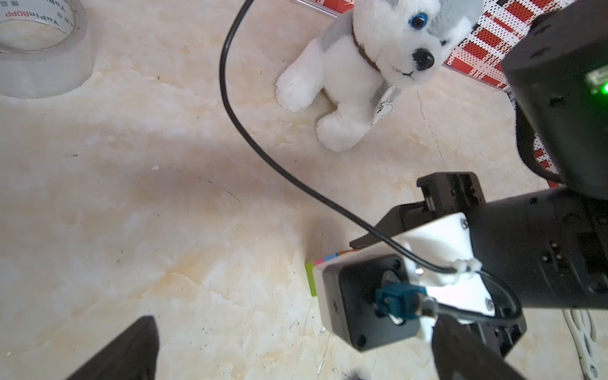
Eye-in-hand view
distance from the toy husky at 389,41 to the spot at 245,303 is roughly 26.3 cm
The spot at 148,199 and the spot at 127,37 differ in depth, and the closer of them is the spot at 148,199.
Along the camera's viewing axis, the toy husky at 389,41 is 25.9 cm out.
